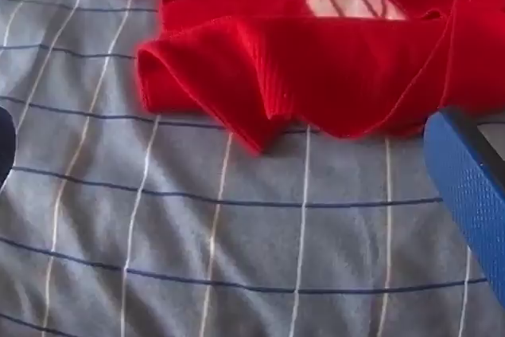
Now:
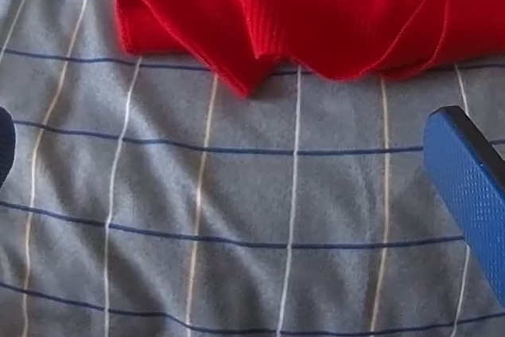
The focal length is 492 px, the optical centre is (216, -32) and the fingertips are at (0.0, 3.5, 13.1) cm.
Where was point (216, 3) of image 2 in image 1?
[231, 66]
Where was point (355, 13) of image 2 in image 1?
[361, 75]
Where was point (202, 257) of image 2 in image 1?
[214, 300]
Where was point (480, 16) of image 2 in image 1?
[480, 76]
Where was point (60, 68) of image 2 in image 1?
[83, 123]
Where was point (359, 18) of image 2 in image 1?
[365, 80]
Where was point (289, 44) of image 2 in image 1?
[298, 105]
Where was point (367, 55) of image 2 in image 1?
[372, 115]
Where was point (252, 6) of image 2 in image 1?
[265, 70]
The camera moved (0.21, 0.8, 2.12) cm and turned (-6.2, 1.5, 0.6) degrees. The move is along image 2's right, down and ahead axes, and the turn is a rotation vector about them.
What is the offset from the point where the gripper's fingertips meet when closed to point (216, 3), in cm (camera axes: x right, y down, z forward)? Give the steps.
Same point in image 1: (231, 66)
Lens distortion: small
With the camera's turn undone = (231, 66) rotated by (6.2, -1.5, -0.6) degrees = (219, 11)
Disparity in y = 11 - 3 = 8 px, too small to triangulate
Depth ~ 29.6 cm
Right of the camera = (x - centre x) * depth / focal length = (216 - 216) * 29.6 / 492 = 0.0 cm
Down from the camera = (y - centre y) * depth / focal length = (3 - (-32)) * 29.6 / 492 = 2.1 cm
From the fingertips = (right, down, depth) - fingertips = (0.0, 2.1, 29.6) - (0.0, 3.5, 13.1) = (0.0, -1.4, 16.5) cm
Would closing now pinch that exact spot? no
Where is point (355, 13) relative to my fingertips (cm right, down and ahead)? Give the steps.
Same point in image 1: (361, 75)
Lens distortion: small
With the camera's turn undone = (361, 75) rotated by (6.2, -1.5, -0.6) degrees = (346, 18)
Disparity in x = 346 - 355 = -9 px, too small to triangulate
Depth ~ 28.9 cm
Right of the camera ~ 8.4 cm
Down from the camera ~ 2.7 cm
From the fingertips = (right, down, depth) - fingertips = (8.4, 2.7, 28.9) - (0.0, 3.5, 13.1) = (8.4, -0.8, 15.8) cm
Would closing now pinch that exact spot? no
